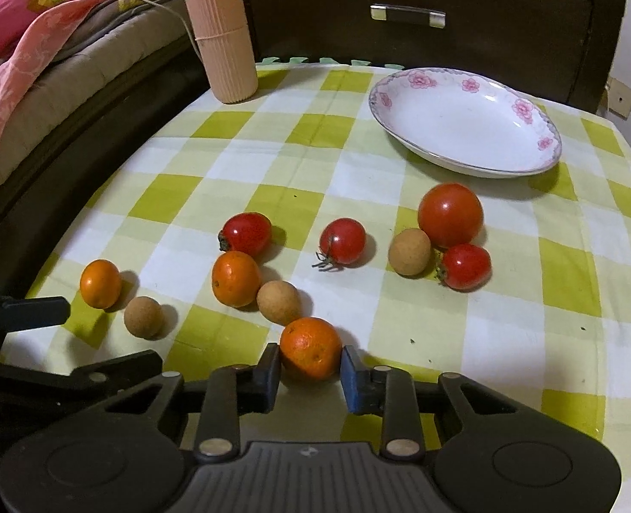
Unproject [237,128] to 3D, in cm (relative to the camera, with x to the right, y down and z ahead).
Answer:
(-8.2, -13.7, 31.3)

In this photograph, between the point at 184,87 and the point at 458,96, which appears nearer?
the point at 458,96

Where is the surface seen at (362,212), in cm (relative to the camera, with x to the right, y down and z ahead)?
(3.4, -3.3, 23.0)

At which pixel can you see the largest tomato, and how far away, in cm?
[450,214], 18.1 cm

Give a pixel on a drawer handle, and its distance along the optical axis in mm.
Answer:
(407, 14), 294 mm

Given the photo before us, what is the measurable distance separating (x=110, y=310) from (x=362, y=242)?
185 millimetres

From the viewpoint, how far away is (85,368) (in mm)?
98

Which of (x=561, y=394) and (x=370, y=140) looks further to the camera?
(x=370, y=140)

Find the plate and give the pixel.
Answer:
[519, 167]

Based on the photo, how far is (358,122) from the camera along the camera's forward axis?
29.8cm

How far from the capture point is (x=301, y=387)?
162 millimetres

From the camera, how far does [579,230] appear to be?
0.651 ft

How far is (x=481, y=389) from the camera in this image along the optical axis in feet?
0.248

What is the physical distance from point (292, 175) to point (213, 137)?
11.5 centimetres

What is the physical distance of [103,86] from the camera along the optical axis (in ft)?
0.876

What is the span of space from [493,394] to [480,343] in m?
0.105

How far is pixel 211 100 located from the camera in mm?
363

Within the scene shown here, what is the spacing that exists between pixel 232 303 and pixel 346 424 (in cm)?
9.4

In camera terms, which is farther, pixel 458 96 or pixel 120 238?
pixel 458 96

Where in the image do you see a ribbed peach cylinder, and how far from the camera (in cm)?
[224,41], 27.6 cm

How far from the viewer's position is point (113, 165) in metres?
0.302
